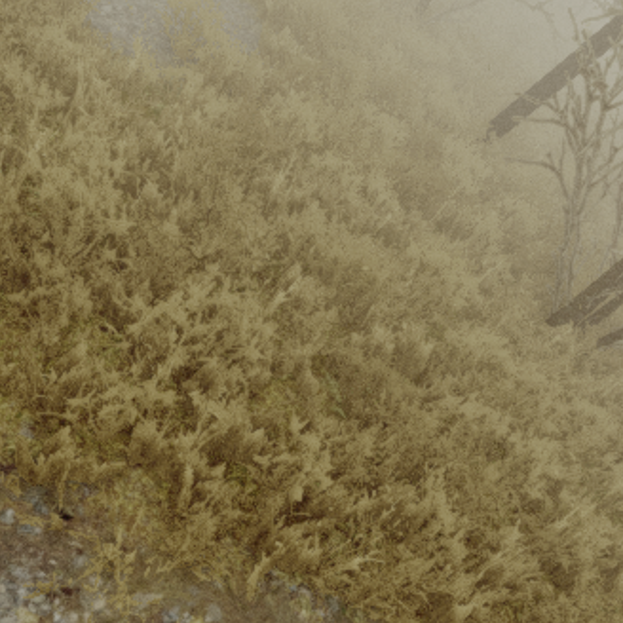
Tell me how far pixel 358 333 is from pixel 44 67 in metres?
3.01

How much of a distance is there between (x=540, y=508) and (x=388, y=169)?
3.76 m

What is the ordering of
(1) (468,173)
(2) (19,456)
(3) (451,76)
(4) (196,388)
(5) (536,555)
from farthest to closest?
(3) (451,76)
(1) (468,173)
(5) (536,555)
(4) (196,388)
(2) (19,456)

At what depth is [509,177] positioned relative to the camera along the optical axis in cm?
840

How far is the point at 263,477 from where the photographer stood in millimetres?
3442

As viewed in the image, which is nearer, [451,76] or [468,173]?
[468,173]

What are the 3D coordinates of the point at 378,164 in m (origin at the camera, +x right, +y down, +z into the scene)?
(0.70, -1.38, 6.22)

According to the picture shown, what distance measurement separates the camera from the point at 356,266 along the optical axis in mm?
4945

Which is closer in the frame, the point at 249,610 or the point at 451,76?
the point at 249,610

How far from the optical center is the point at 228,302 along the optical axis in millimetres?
3723

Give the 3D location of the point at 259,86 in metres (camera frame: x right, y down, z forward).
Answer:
(-0.46, -2.15, 6.61)

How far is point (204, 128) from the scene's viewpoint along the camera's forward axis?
491 centimetres

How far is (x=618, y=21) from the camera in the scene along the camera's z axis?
7886 mm

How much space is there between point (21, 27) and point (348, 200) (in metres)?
2.66

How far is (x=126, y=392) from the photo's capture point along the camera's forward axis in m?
3.04

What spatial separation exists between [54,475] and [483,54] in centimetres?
1099

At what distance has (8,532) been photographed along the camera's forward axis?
9.08ft

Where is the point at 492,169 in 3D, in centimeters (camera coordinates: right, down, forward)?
(243, -181, 825)

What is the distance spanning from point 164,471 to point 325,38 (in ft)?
20.7

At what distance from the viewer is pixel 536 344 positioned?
19.1ft

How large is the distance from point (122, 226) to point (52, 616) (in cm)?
210

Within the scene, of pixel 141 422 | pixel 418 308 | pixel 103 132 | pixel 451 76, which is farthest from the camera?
pixel 451 76

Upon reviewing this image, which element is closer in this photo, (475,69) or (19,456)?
(19,456)
